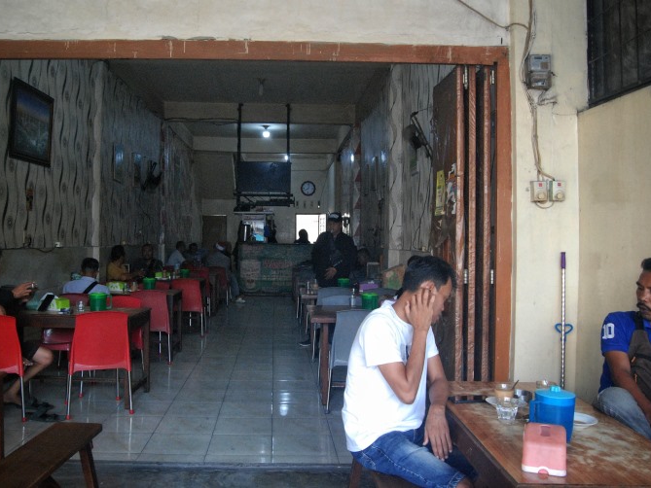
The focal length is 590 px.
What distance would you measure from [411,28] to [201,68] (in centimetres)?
641

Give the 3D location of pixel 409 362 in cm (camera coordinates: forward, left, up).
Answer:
(213, -30, -42)

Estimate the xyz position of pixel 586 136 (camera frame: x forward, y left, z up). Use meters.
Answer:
(3.38, -1.48, 0.61)

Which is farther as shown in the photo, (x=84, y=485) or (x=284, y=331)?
(x=284, y=331)

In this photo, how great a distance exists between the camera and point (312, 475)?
3.30 metres

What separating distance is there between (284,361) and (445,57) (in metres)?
3.83

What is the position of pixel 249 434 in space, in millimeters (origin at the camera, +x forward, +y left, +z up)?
(3972, 508, -1272)

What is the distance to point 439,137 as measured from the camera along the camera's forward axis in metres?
3.93

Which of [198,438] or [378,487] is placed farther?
[198,438]

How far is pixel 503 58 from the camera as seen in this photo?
3.48m

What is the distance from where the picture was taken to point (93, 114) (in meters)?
7.74

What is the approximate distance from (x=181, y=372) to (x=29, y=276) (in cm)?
179

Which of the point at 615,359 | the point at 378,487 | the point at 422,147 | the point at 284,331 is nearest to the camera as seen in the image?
the point at 378,487

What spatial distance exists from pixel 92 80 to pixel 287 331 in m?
4.19

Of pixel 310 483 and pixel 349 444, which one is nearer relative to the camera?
pixel 349 444

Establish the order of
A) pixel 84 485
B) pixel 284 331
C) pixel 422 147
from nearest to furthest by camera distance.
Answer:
1. pixel 84 485
2. pixel 422 147
3. pixel 284 331

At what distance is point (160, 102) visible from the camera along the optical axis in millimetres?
11333

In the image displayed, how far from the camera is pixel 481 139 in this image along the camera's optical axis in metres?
3.58

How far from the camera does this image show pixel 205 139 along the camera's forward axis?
50.2 ft

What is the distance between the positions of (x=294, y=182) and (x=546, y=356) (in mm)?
16382

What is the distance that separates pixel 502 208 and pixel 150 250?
6900 mm

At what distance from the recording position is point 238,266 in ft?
40.1

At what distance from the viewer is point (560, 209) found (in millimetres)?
3439
